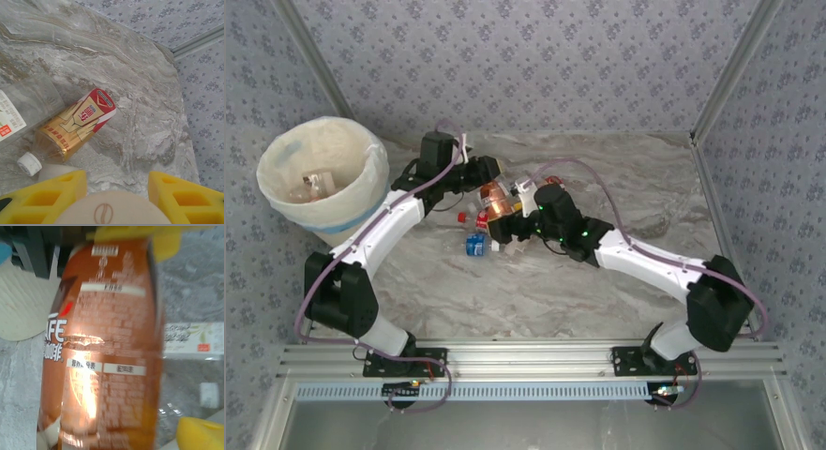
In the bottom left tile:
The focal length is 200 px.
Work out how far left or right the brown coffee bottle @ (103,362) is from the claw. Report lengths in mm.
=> Right by 7 mm.
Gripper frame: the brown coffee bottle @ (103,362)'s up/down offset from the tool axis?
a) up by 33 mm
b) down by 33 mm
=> a
